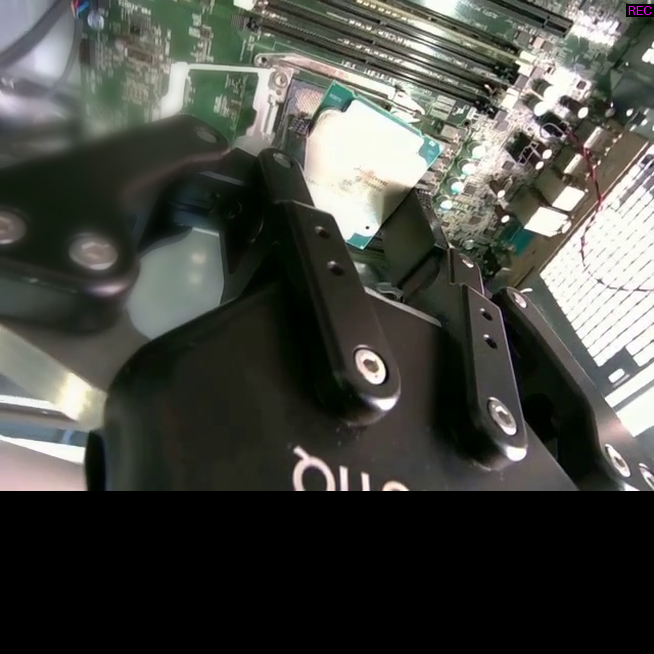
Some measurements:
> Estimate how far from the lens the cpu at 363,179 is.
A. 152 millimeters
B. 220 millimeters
A
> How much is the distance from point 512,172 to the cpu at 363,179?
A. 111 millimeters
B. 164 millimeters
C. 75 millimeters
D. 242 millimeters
B
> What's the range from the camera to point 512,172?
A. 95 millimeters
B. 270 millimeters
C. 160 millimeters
B
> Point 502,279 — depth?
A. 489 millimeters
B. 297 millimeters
B
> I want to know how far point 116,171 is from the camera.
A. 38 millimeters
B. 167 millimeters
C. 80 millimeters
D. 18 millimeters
C
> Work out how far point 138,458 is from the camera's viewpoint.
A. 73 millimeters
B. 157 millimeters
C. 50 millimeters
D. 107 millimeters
C
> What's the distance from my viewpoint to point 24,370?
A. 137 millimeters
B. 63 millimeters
B
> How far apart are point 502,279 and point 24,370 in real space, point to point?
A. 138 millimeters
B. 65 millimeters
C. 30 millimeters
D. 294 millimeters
D
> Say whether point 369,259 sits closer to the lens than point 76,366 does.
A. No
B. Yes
A
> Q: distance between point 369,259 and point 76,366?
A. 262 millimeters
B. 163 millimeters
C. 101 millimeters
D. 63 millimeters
A
